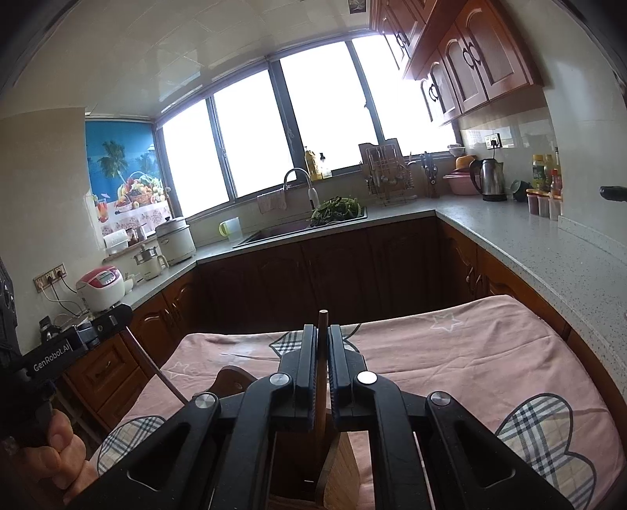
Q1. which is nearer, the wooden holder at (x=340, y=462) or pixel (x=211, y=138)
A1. wooden holder at (x=340, y=462)

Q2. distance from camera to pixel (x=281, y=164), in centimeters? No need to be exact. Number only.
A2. 182

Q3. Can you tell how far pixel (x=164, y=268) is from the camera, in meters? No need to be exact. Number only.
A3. 1.40

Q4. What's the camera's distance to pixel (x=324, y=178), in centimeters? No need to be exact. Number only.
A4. 161

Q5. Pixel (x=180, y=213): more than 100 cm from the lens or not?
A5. yes

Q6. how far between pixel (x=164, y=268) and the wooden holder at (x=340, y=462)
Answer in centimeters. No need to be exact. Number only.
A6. 167

